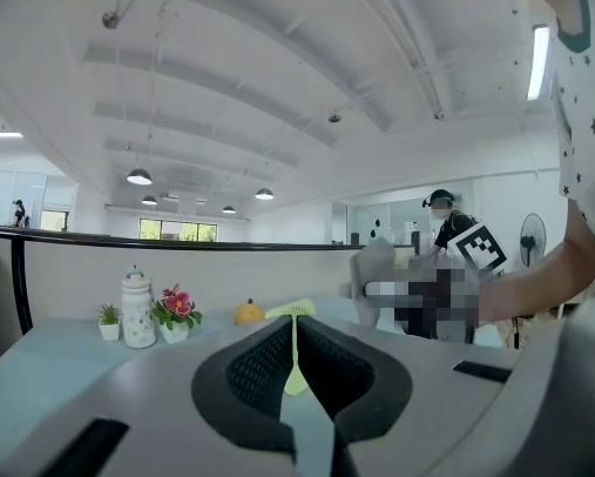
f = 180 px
The camera is separated from the surface at column 396, row 183 by 3.3 metres.
From where the picture was taken, the surface at column 271, row 308 is about 0.7 metres away.
Comparing the surface at column 204, row 149 and the surface at column 271, row 213, the more distant object is the surface at column 271, row 213.
